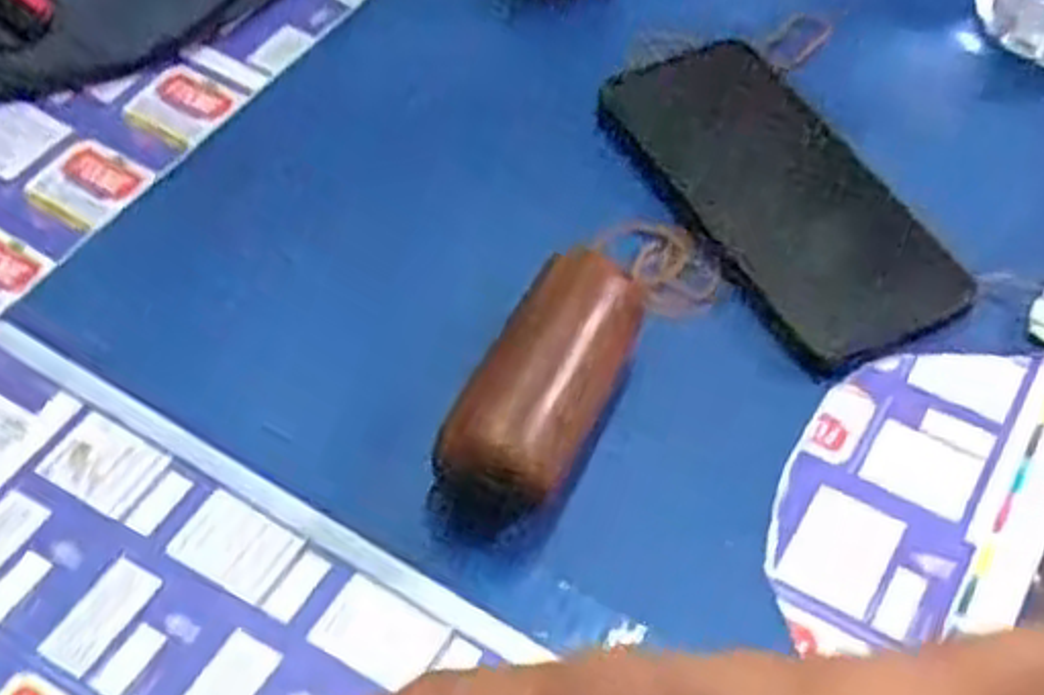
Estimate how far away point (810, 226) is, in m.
0.502
